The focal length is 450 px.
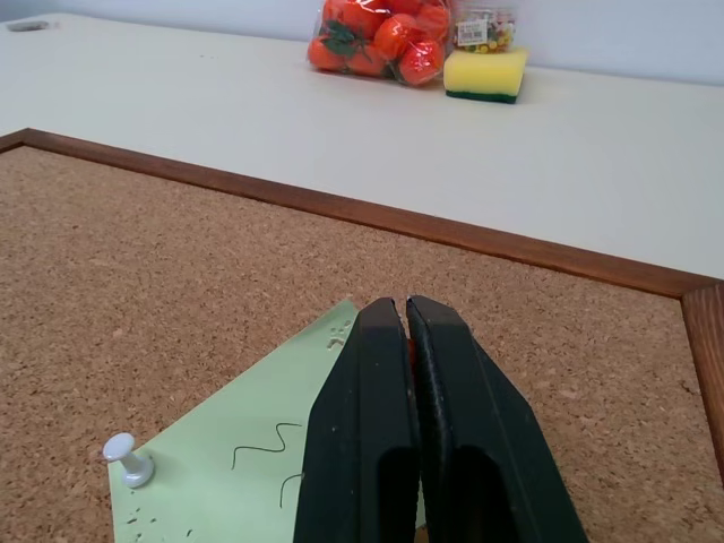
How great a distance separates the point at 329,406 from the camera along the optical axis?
6.7cm

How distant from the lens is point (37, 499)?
104 millimetres

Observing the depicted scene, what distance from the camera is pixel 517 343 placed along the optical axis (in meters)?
0.145

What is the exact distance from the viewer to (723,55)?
16.87 inches

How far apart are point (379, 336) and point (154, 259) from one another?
0.441 ft

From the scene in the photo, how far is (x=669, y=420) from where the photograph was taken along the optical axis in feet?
0.399

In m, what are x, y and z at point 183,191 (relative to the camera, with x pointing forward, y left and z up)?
(0.226, 0.087, 0.042)

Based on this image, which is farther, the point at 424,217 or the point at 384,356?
the point at 424,217

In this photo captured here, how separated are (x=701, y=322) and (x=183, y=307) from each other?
0.178 meters

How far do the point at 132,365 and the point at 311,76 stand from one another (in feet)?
1.252

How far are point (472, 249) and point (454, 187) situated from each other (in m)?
0.082

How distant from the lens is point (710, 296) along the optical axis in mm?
160

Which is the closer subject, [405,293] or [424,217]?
[405,293]

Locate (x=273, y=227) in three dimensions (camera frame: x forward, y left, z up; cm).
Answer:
(20.0, 3.7, 2.0)

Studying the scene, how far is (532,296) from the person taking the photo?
163mm

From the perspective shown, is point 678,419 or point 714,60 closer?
point 678,419

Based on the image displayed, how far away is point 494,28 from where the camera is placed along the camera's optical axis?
39.5cm

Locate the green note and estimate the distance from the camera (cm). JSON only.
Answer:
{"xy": [266, 457], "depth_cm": 11.2}
